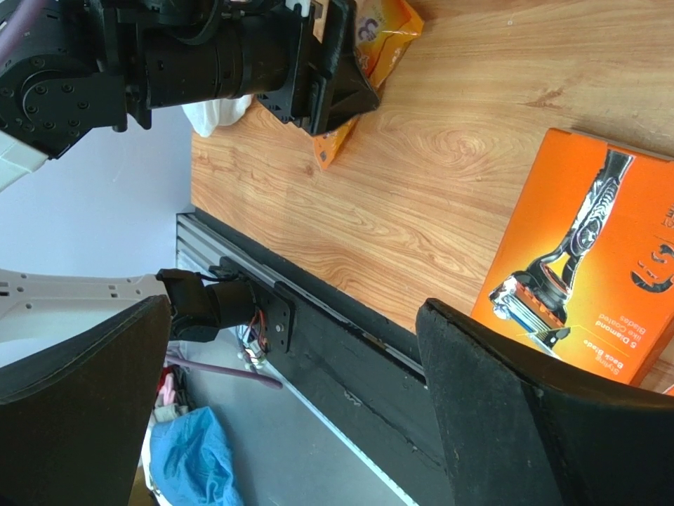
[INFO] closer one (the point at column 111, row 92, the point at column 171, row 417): point at column 111, row 92
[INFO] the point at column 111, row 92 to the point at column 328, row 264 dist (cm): 30
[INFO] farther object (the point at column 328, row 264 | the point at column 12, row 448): point at column 328, row 264
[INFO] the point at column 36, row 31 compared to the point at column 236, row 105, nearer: point at column 36, row 31
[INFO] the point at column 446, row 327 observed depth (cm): 12
